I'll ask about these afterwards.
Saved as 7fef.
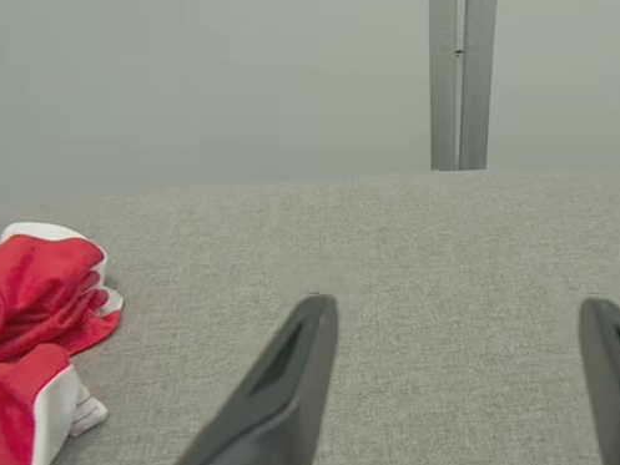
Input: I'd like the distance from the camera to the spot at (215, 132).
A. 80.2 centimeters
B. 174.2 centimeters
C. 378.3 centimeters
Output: A. 80.2 centimeters
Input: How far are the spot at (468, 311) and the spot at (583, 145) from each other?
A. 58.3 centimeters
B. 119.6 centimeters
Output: A. 58.3 centimeters
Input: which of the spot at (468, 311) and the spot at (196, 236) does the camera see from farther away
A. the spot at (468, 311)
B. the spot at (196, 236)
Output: B. the spot at (196, 236)
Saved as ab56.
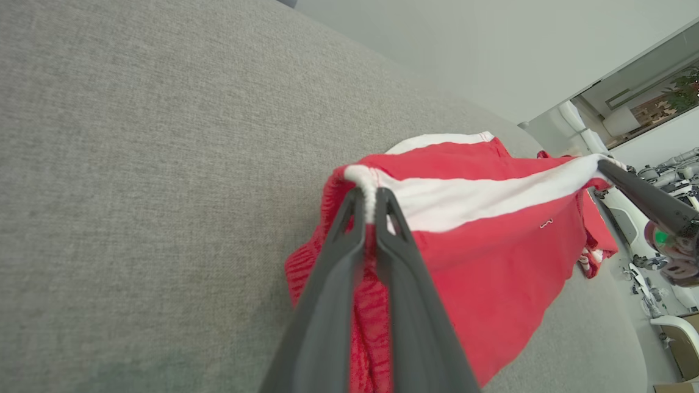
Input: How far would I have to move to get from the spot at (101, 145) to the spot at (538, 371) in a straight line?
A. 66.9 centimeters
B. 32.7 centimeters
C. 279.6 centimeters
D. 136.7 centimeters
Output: B. 32.7 centimeters
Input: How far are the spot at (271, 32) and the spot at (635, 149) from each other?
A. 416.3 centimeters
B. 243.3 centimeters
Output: A. 416.3 centimeters
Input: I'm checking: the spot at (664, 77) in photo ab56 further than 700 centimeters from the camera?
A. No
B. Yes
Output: A. No
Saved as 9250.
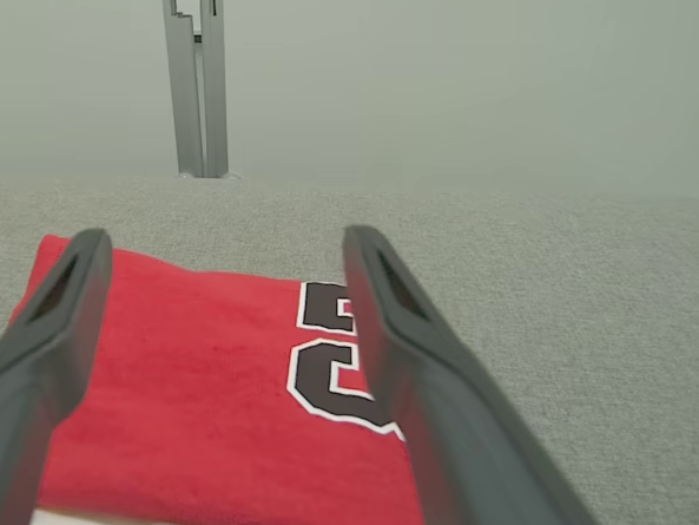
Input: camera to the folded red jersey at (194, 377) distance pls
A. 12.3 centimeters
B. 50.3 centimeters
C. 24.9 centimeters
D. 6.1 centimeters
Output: C. 24.9 centimeters
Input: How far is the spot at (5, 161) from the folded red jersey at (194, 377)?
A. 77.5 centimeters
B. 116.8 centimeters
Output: A. 77.5 centimeters
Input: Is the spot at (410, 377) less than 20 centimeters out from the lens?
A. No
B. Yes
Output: B. Yes
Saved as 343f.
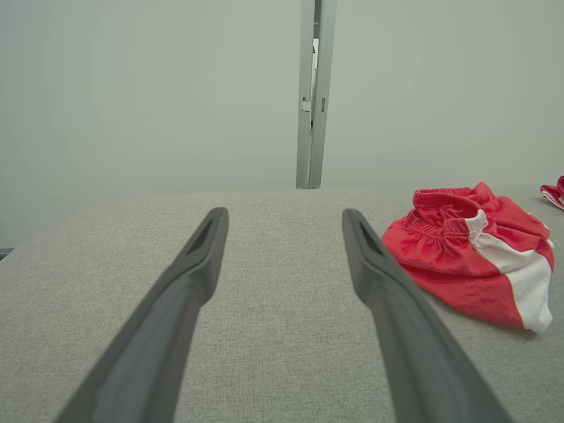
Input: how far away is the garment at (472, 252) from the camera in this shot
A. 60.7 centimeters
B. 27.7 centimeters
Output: B. 27.7 centimeters
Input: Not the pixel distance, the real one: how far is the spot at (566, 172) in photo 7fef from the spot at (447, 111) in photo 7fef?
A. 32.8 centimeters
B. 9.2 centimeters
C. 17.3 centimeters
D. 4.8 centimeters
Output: A. 32.8 centimeters
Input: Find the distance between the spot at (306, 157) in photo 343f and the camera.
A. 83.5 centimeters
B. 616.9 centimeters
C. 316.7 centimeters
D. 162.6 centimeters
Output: A. 83.5 centimeters
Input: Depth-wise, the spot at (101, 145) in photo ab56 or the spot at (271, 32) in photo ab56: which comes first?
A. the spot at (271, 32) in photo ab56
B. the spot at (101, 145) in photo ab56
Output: B. the spot at (101, 145) in photo ab56
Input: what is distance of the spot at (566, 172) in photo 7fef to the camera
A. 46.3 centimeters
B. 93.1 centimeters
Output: A. 46.3 centimeters
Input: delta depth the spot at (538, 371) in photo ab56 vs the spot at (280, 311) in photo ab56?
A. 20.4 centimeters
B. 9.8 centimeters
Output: B. 9.8 centimeters
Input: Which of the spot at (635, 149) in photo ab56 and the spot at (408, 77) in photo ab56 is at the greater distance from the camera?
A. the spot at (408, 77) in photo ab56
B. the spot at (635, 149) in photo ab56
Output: B. the spot at (635, 149) in photo ab56
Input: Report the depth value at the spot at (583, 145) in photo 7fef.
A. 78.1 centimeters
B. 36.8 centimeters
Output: A. 78.1 centimeters
